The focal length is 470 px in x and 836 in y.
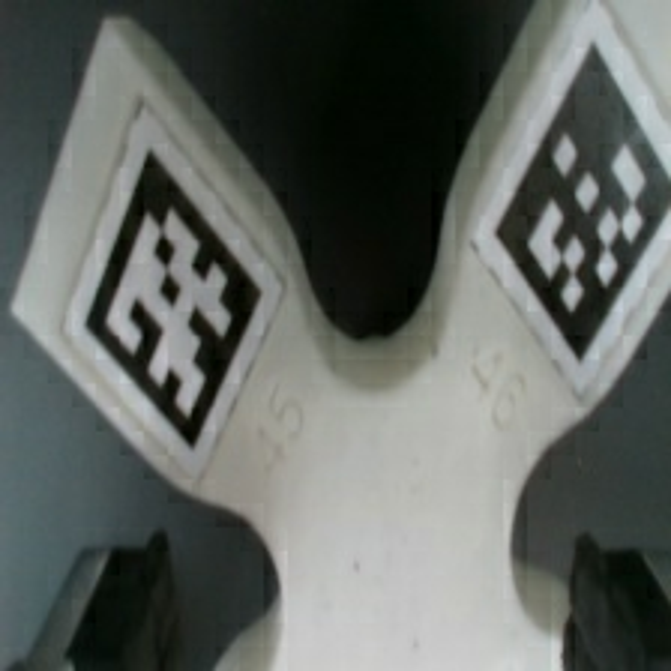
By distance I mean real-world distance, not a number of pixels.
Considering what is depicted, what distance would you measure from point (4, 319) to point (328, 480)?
0.289 ft

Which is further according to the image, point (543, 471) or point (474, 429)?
point (543, 471)

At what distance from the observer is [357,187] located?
10.9 centimetres

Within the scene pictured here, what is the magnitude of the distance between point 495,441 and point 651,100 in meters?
0.035

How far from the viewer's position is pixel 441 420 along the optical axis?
0.076m

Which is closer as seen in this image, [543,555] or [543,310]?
[543,310]

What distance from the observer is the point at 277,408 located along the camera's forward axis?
77mm

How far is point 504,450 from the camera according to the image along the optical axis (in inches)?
3.03

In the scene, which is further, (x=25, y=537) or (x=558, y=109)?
(x=25, y=537)

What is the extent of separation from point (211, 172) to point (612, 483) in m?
0.111

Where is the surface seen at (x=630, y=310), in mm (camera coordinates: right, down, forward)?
(44, -2, 72)

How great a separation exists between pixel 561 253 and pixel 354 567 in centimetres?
4.4

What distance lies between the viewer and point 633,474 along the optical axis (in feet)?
0.408

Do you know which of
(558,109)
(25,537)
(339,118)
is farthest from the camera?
(25,537)

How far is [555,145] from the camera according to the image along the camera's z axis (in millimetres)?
67

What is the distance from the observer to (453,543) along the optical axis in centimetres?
8.1

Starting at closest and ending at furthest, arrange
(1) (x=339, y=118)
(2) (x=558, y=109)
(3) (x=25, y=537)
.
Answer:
1. (2) (x=558, y=109)
2. (1) (x=339, y=118)
3. (3) (x=25, y=537)

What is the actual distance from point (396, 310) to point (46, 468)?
0.093m

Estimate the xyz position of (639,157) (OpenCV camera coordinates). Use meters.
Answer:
(0.042, -0.014, 0.067)

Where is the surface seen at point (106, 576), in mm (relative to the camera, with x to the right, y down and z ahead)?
(-37, 22, 75)

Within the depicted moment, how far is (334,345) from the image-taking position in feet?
0.265

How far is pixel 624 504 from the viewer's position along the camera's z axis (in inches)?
4.97

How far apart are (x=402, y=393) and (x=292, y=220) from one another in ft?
0.148
